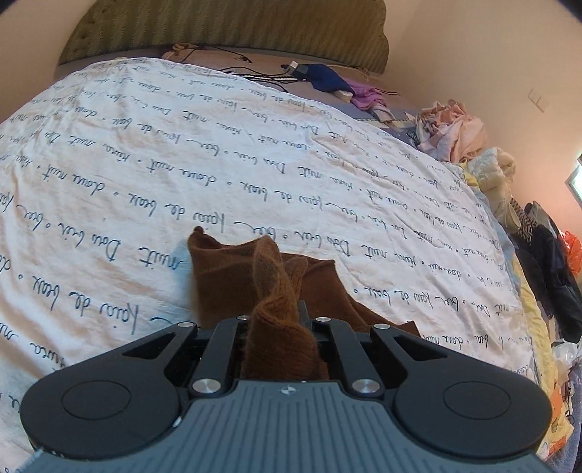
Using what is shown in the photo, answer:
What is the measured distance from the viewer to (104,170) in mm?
266

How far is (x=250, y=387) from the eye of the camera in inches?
2.36

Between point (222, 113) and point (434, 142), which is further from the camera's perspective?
point (434, 142)

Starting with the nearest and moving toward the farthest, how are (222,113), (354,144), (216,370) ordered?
(216,370) < (222,113) < (354,144)

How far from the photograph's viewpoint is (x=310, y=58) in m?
1.20

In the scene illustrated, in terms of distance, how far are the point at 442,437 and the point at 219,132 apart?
1.444ft

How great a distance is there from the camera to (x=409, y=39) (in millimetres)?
1529

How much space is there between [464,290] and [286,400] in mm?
445

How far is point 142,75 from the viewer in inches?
15.72

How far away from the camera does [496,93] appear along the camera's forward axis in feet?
4.15

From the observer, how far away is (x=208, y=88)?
0.45 metres

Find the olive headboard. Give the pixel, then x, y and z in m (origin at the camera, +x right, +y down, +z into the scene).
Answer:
(226,28), at (-0.238, -0.846, 0.798)

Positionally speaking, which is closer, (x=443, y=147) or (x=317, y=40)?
(x=443, y=147)

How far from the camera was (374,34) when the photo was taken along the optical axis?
133.2 cm

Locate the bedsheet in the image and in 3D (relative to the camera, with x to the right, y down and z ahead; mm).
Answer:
[145, 164], at (-180, -102, 303)

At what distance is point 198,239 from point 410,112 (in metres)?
1.47

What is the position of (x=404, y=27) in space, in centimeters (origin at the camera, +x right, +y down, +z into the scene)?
(94.4, -172.9, 148.3)

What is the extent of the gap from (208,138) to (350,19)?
1.42m

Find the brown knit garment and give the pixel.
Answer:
(291, 287)

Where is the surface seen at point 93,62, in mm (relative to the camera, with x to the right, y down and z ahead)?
(-630, -591, 557)
